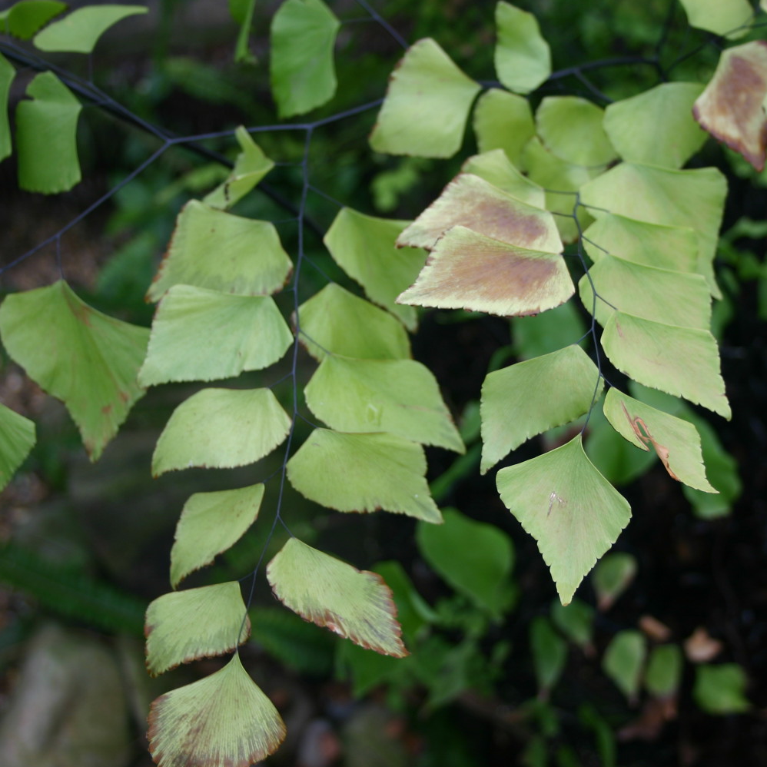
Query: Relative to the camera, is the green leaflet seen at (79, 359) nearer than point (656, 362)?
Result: no
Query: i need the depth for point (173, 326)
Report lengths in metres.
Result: 0.20 metres
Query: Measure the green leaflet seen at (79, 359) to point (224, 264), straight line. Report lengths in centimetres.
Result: 5 centimetres
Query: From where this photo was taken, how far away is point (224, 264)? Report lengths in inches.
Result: 9 inches
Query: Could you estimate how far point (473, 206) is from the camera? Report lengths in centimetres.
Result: 20 centimetres
